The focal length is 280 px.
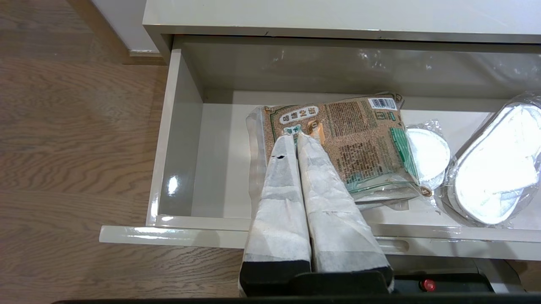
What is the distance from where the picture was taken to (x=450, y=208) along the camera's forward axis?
0.505m

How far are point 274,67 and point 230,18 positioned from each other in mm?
123

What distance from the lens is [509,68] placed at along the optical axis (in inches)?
18.01

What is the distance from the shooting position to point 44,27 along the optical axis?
1.137 m

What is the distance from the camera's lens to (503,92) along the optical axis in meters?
0.542

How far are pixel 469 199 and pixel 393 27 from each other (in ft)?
1.075

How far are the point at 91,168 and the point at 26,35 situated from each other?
2.225ft

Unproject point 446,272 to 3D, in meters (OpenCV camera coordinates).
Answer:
(0.423, 0.282, 0.658)

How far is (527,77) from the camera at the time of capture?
48.0 centimetres

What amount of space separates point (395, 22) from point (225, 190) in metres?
0.388

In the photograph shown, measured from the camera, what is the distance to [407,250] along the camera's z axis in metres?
0.346

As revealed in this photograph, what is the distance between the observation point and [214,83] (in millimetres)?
558

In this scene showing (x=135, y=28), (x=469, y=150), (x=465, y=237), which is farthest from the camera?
(x=135, y=28)

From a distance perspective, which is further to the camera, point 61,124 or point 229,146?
point 61,124

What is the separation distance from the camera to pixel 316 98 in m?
0.575

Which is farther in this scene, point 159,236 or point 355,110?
point 355,110

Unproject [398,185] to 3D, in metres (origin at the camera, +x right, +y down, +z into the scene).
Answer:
(0.206, 0.048, 0.442)

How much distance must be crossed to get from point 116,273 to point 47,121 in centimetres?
61.8

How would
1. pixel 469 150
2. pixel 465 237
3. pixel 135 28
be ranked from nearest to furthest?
pixel 465 237, pixel 469 150, pixel 135 28

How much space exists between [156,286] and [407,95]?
89.0cm

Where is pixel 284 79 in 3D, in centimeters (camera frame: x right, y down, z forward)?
(2.6, -14.6, 52.5)

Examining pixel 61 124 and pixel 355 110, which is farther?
pixel 61 124

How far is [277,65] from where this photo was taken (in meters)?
0.476
